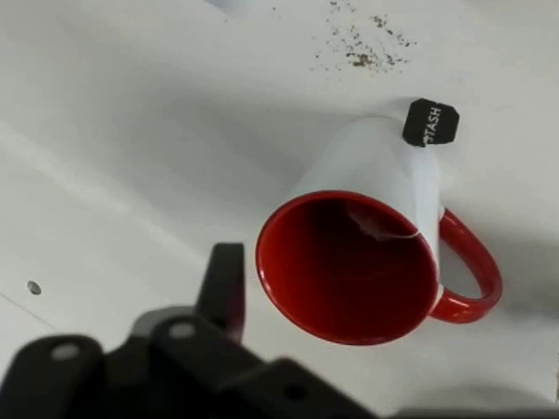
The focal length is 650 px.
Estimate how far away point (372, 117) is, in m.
0.377
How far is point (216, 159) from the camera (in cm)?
42.3
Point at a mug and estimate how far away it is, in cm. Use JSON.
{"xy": [333, 285], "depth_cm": 34.6}
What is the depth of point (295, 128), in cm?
39.5
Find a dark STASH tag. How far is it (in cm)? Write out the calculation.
Pixel: (430, 122)
Edges: (405, 119), (456, 131)
Size in pixels = sqrt((456 - 405)**2 + (131 - 119)**2) = 52 px
Physical size ~ 3.0 cm
Distance from the camera = focal length * physical size / size in pixels = 650 * 3.0 / 52 = 37.5 cm
